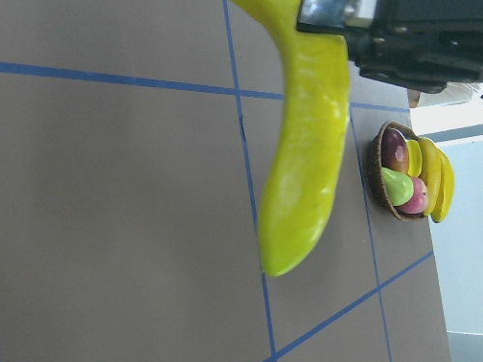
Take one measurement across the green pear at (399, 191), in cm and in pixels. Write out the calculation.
True size ≈ 6.9 cm
Opposite edges: (395, 172), (403, 203)
Size in pixels = sqrt((403 - 395)^2 + (203 - 172)^2) = 32 px
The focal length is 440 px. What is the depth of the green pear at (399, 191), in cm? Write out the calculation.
Distance = focal length * true size / size in pixels = 440 * 6.9 / 32 = 94.9 cm
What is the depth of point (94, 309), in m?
0.451
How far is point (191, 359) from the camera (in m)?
0.535
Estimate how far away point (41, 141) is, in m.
0.435
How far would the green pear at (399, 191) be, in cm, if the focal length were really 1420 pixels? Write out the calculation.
Distance = focal length * true size / size in pixels = 1420 * 6.9 / 32 = 306.2 cm
